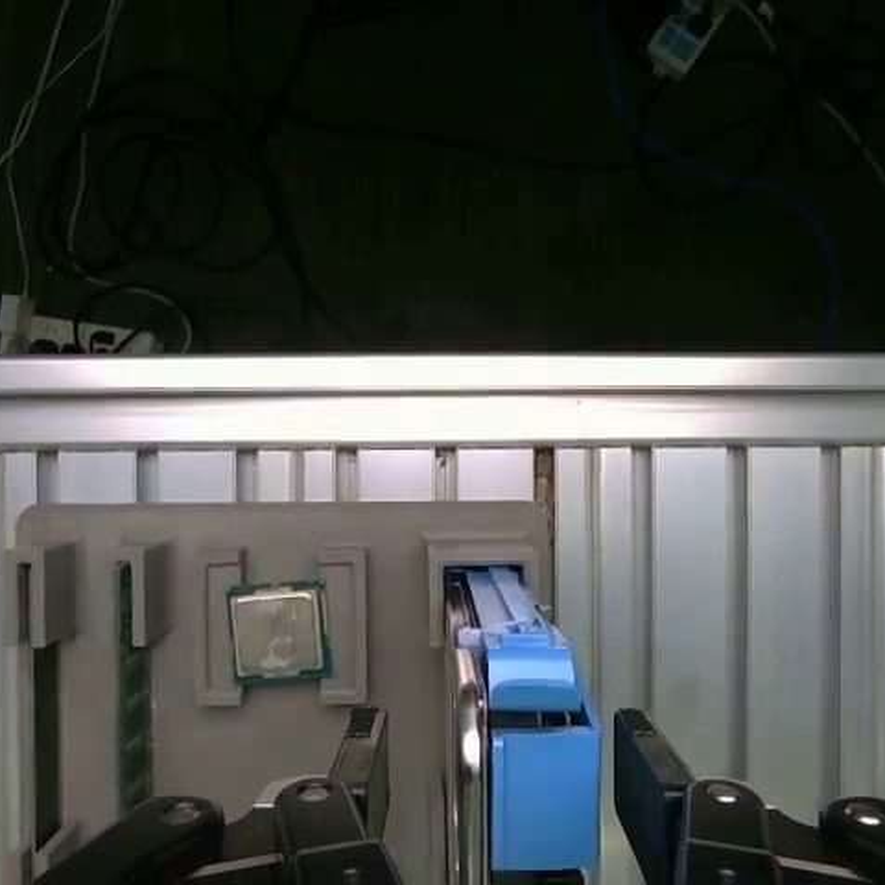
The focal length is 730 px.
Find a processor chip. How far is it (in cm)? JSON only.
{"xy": [275, 633], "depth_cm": 27.3}
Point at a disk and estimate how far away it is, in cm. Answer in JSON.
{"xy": [517, 740], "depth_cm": 13.7}
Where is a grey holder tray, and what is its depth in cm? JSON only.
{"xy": [397, 535], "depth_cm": 28.8}
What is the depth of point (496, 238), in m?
1.122
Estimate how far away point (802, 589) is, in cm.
30.1
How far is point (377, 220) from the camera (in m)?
1.117
